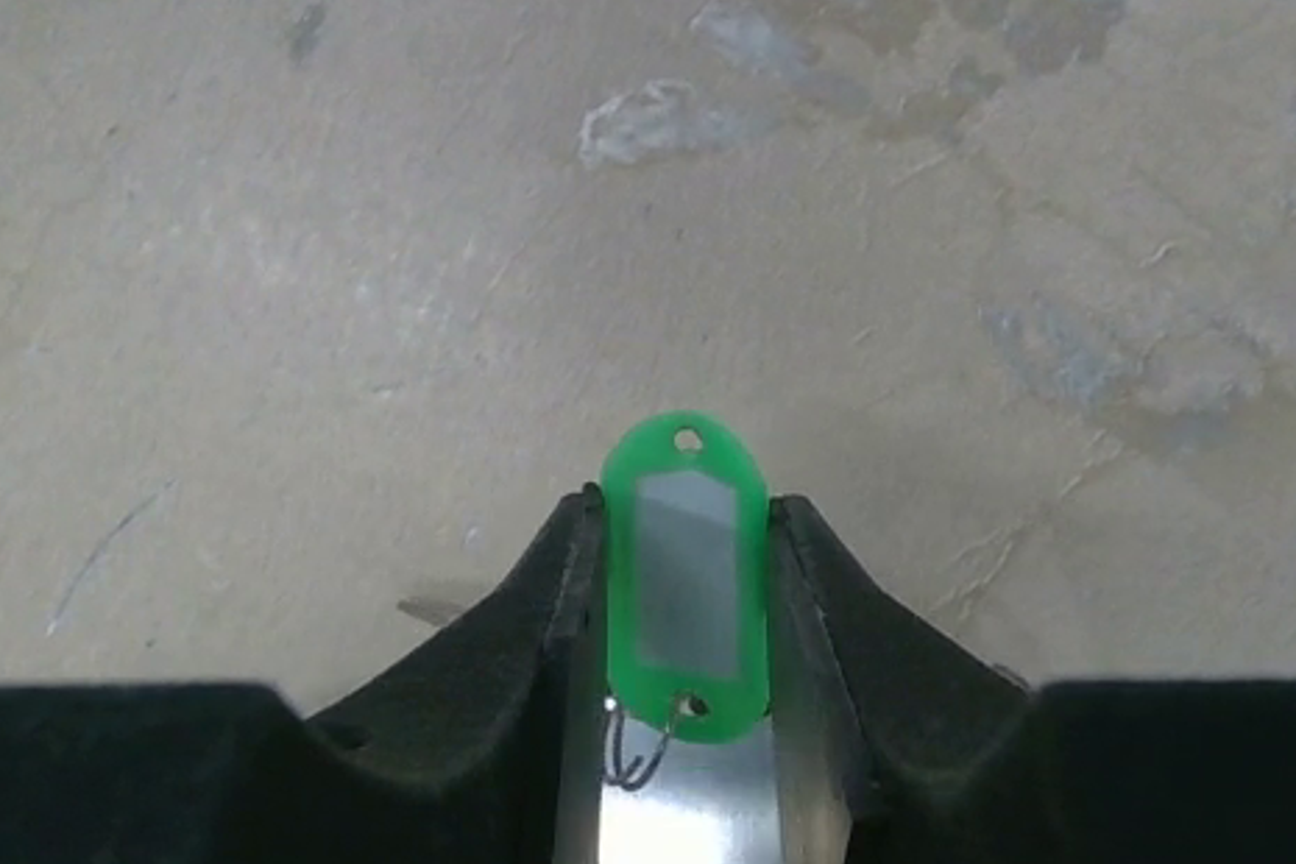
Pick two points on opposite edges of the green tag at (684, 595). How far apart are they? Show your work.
Actual size ≈ 4.0 cm
Edges: (684, 413), (684, 739)
Size in pixels = 739 - 413 = 326 px
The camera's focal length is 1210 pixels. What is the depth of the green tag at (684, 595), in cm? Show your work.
Distance = focal length · actual size / size in pixels = 1210 · 4.0 / 326 = 14.8 cm
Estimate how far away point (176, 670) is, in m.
0.209
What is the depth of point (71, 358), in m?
0.212
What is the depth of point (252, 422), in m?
0.210
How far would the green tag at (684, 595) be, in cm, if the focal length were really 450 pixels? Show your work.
Distance = focal length · actual size / size in pixels = 450 · 4.0 / 326 = 5.5 cm
